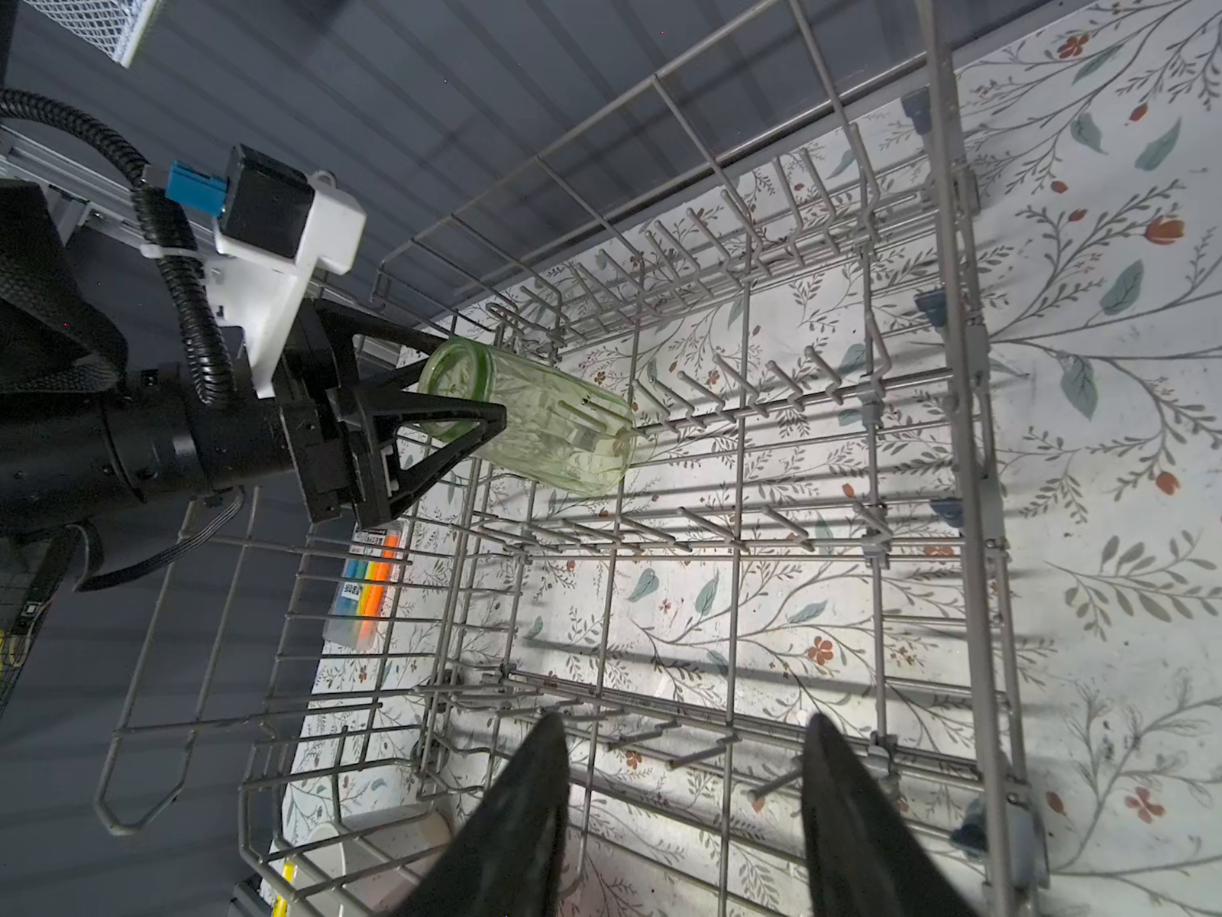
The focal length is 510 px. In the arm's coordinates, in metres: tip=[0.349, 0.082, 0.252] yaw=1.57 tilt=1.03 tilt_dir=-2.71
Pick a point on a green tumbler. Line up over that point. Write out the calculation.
Green tumbler: at (534, 421)
Going straight down, the gripper lands at: (931, 707)
Offset right in the picture ~ -0.178 m
Offset up in the picture ~ 0.154 m
Picture right, in the arm's axes = (cos(yaw), sin(yaw)) = (cos(1.57), sin(1.57)) = (0.001, 1.000)
Picture up, in the arm's axes = (-sin(yaw), cos(yaw)) = (-1.000, 0.001)
Move = offset right * picture right + offset up * picture up = -0.178 * (0.001, 1.000) + 0.154 * (-1.000, 0.001) = (-0.154, -0.178) m
New position = tip + move = (0.349, 0.082) + (-0.154, -0.178) = (0.195, -0.096) m
Length of the move = sqrt((-0.154)**2 + (-0.178)**2) = 0.235 m
Already lined up (within 0.02 m)? 0.235 >= 0.02, so no
